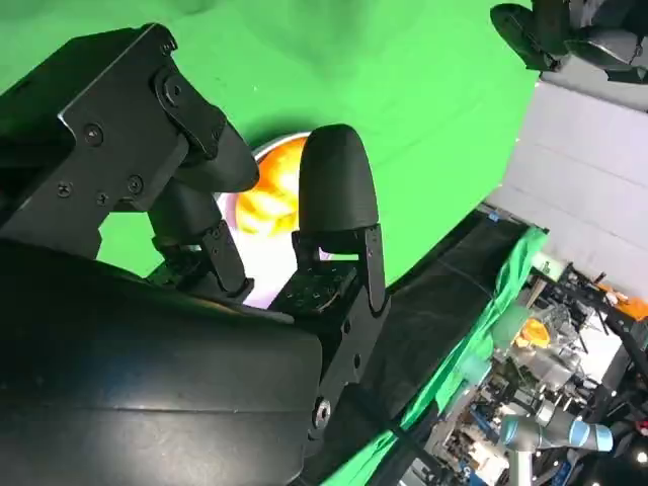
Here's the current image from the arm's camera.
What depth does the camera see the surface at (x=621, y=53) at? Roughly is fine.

Around 0.22 m.

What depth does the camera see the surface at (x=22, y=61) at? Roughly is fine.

Around 0.19 m.

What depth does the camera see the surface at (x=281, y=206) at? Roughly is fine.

Around 0.33 m.

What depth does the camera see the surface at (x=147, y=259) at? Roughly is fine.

Around 0.30 m.

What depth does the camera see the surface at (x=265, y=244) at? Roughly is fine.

Around 0.38 m.

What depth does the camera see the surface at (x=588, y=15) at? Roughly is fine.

Around 0.22 m.

